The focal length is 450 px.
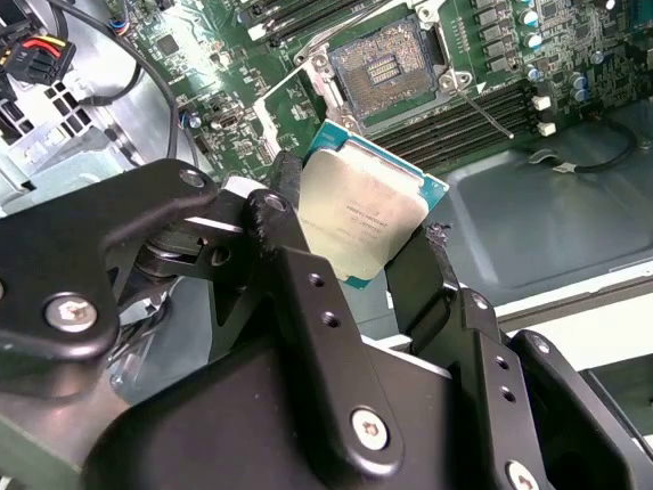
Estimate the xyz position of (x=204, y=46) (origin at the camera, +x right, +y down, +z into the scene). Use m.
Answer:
(-0.079, -0.129, 0.287)

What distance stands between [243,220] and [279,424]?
0.187 ft

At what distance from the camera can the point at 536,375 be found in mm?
106

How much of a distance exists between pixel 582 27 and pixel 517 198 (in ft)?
0.368

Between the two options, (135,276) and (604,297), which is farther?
(604,297)

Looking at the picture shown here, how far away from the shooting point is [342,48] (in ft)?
0.933

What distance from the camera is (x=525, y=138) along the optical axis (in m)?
0.320

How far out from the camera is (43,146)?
0.273 m

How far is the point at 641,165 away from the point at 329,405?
28.0 centimetres

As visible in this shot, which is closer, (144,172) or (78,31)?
(144,172)

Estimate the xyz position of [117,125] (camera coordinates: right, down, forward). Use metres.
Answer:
(-0.157, -0.090, 0.334)

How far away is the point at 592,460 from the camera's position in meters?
0.090

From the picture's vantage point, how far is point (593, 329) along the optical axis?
222mm

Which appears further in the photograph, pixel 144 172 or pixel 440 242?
pixel 440 242

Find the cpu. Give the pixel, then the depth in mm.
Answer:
(353, 218), 146 mm

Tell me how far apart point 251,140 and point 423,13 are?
0.468 ft

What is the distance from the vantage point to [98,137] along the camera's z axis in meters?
0.258

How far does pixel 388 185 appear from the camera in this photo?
0.453 feet
